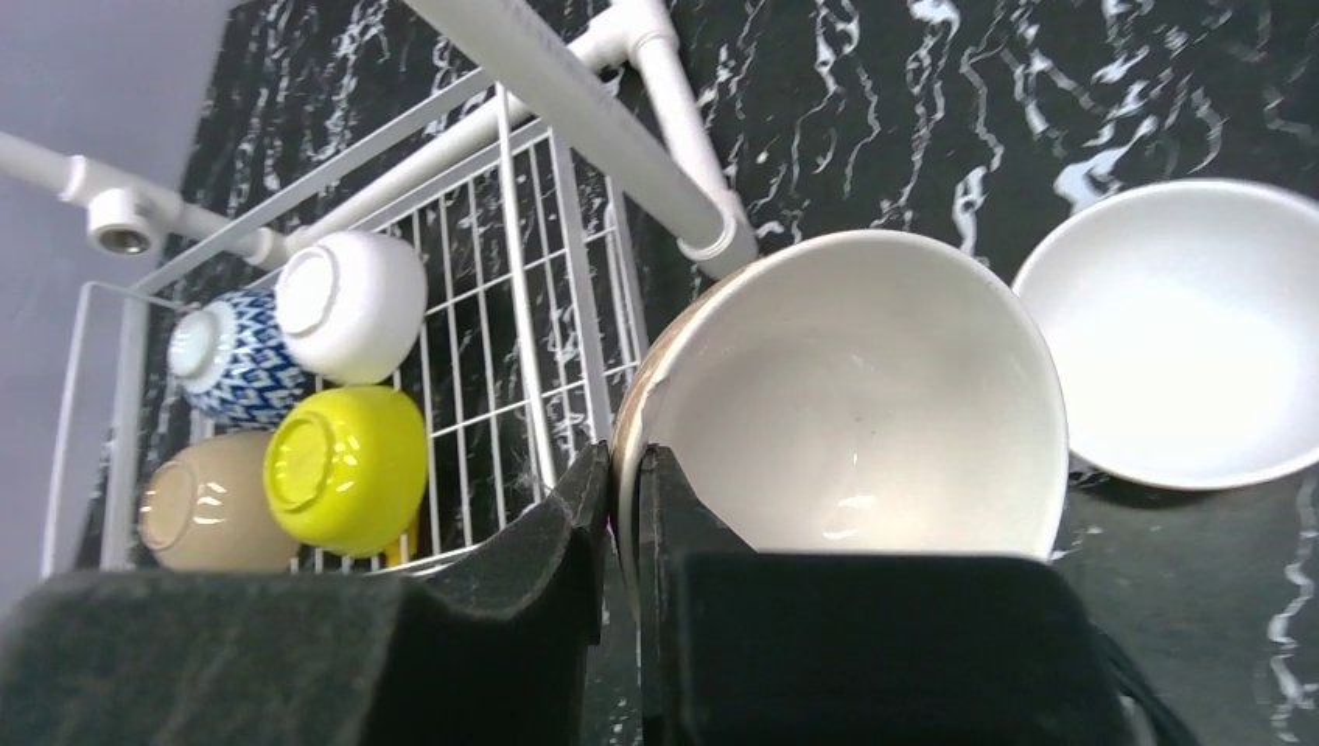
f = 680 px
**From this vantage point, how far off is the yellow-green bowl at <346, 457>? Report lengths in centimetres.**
38.8 centimetres

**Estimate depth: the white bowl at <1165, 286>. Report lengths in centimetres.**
26.9 centimetres

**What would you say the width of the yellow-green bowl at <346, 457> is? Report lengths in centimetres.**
10.3 centimetres

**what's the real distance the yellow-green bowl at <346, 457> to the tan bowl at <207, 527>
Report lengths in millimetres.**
122 millimetres

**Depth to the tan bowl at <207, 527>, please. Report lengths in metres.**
0.424 metres

